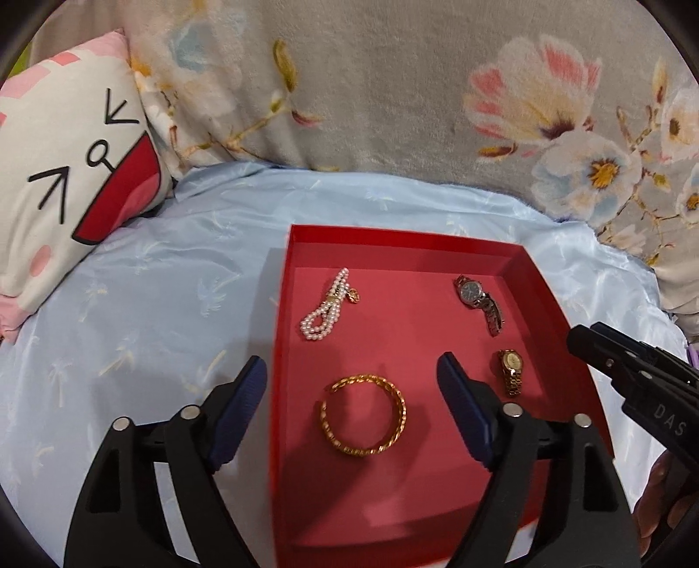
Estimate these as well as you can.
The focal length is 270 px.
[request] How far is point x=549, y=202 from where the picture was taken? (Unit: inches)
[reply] Close to 13.2 inches.
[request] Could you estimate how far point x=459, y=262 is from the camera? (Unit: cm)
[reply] Approximately 26.0 centimeters.
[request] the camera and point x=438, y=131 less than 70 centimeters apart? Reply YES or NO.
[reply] YES
